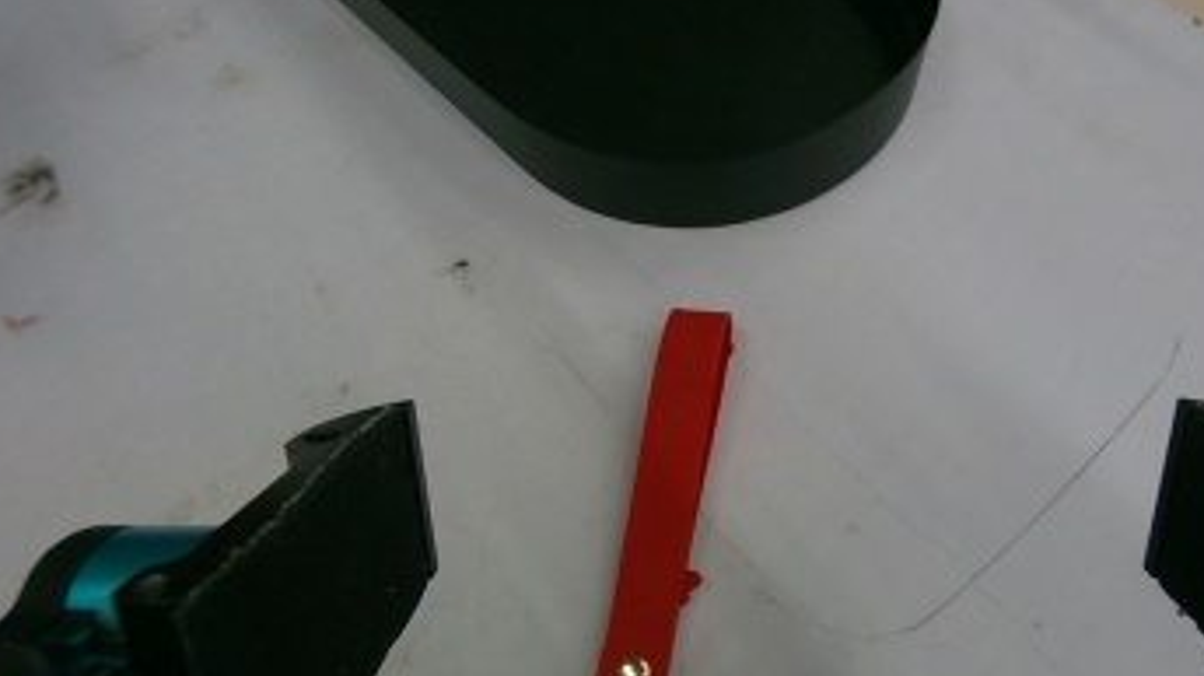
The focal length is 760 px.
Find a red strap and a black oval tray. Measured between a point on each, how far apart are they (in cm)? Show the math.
Red strap: pixel (659, 583), depth ~ 18.3 cm
Black oval tray: pixel (687, 99), depth ~ 25.1 cm
Difference across the image ~ 14.3 cm
Depth difference = 25.1 - 18.3 = 6.8 cm
Distance = sqrt(difference across the image**2 + depth difference**2) = sqrt(14.3**2 + 6.8**2) = 15.8 cm
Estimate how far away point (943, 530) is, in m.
0.192
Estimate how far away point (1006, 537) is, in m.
0.190
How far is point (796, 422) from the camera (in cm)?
20.5
